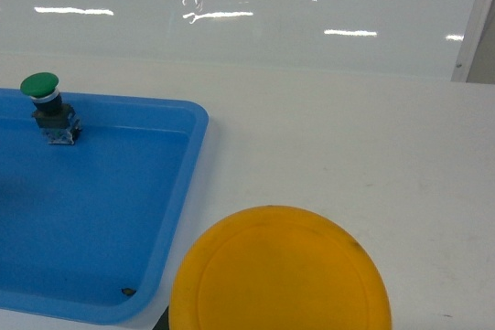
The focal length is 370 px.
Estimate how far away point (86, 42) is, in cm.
56.2
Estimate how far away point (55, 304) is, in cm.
26.9
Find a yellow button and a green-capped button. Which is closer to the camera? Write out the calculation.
Yellow button: at (281, 306), depth ≈ 6.3 cm
Green-capped button: at (40, 84), depth ≈ 37.1 cm
Compare the depths: 6.3 < 37.1
Closer to the camera: yellow button
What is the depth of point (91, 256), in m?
0.326
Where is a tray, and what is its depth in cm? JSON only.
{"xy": [66, 229], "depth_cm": 34.6}
